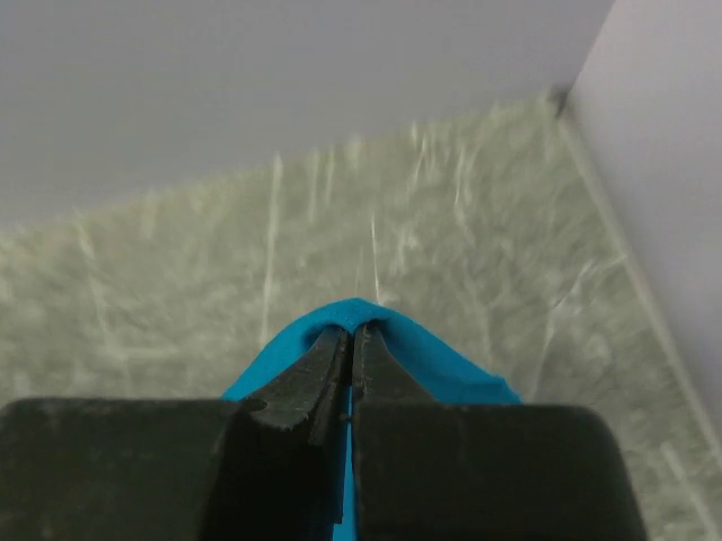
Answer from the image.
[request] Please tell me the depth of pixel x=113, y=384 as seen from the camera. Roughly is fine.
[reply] Estimated at 45 centimeters.
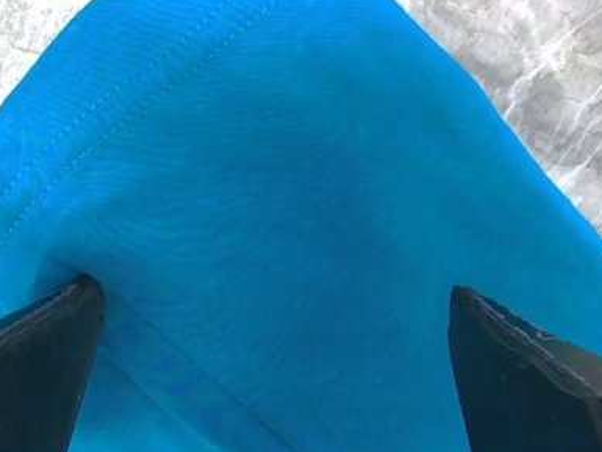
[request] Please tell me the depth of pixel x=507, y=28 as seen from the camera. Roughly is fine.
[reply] Estimated at 15 centimeters.
